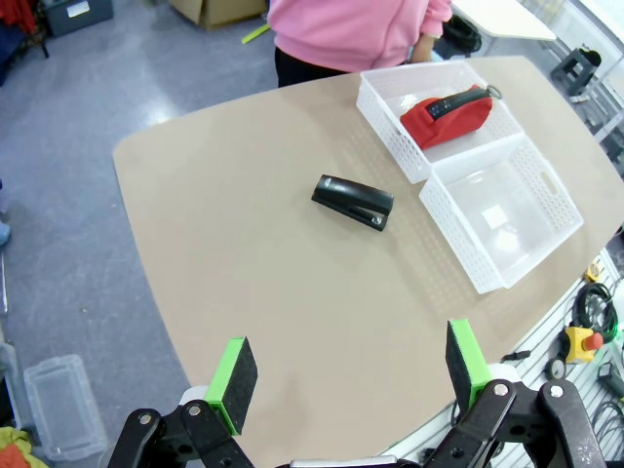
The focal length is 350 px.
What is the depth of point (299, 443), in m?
0.393
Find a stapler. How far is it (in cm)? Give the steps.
Pixel: (353, 201)
Endpoints: (318, 182), (389, 215)
Span in the image = √((389 − 318)² + (215 − 182)²) = 78 px
Real span ≈ 11.2 cm
Depth = focal length × real span ÷ span in the image = 350 × 11.2 ÷ 78 = 50.3 cm
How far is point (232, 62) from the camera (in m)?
1.902
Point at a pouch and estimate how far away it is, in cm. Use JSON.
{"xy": [447, 114], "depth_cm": 53.7}
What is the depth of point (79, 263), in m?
1.302
